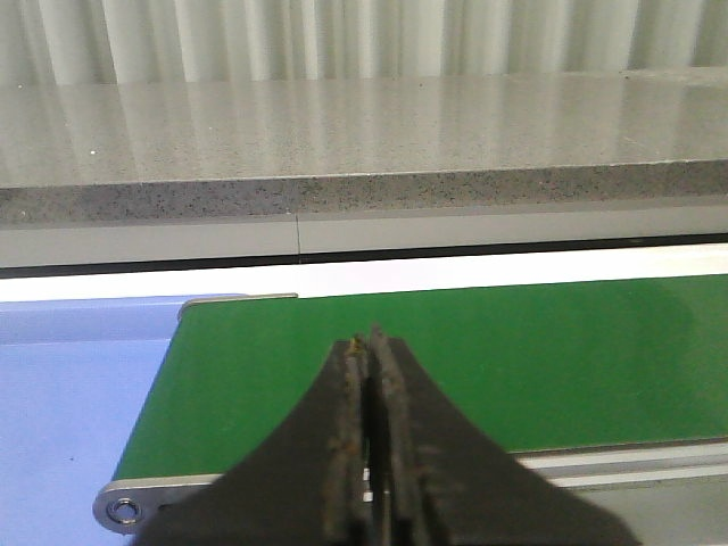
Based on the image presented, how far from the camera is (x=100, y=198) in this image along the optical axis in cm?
52.7

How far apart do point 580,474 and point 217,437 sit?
0.168 m

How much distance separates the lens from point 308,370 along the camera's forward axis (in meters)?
0.308

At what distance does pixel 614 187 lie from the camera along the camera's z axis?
56.3cm

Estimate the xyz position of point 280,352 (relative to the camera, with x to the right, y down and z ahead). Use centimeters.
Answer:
(-4.9, 6.0, 32.3)

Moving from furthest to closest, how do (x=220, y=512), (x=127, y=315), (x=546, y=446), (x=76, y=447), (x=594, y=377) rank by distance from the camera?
(x=127, y=315) → (x=76, y=447) → (x=594, y=377) → (x=546, y=446) → (x=220, y=512)

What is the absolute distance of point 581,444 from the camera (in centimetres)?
25.4

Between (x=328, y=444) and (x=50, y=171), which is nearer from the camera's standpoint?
(x=328, y=444)

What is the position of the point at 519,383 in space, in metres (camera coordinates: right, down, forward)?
(0.081, 0.071, 0.293)

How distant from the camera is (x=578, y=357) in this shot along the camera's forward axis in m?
0.313

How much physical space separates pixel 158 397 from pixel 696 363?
287 millimetres

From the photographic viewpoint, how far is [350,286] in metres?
0.524

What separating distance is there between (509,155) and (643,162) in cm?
12.7

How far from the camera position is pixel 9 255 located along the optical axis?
0.546 m

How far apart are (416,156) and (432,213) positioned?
0.065m

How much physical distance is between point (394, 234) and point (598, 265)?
0.200 m

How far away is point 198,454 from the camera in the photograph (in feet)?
0.832

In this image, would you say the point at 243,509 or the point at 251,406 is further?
the point at 251,406

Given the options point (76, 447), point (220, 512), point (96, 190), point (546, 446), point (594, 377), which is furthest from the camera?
point (96, 190)

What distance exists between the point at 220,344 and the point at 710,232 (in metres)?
0.527

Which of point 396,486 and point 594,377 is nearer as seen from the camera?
point 396,486

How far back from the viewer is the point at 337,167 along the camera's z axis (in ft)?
1.818

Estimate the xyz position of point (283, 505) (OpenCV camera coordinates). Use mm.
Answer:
(-9, 28, 62)
